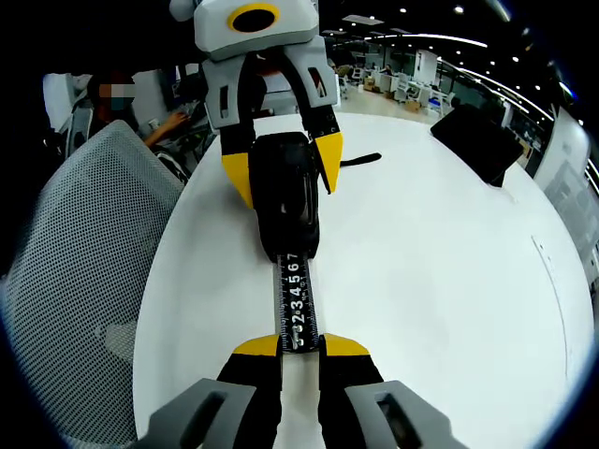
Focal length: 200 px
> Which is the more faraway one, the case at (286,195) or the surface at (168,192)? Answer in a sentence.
In terms of distance to the camera, between the case at (286,195) and the surface at (168,192) the larger belongs to the surface at (168,192).
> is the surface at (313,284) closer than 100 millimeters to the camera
nope
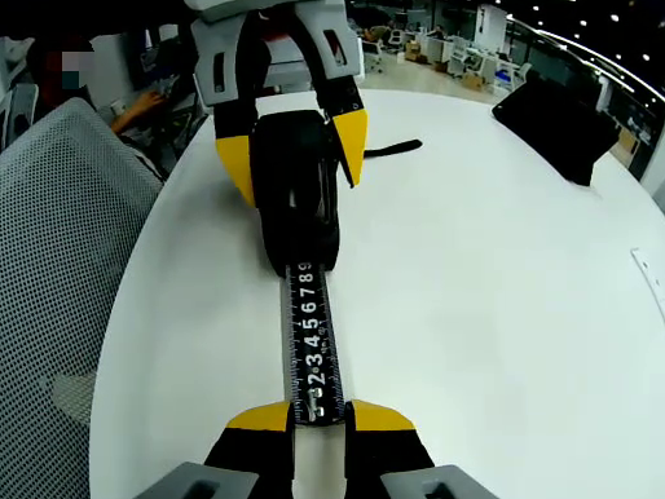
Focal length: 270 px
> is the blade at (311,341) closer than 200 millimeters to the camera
yep
